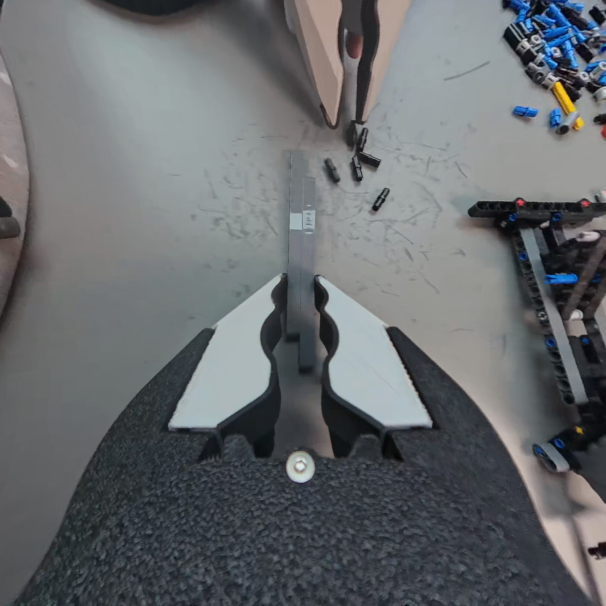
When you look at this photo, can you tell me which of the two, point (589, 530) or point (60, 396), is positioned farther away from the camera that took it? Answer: Point (589, 530)
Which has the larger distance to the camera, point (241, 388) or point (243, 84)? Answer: Point (243, 84)
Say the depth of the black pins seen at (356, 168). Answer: About 6.6 in
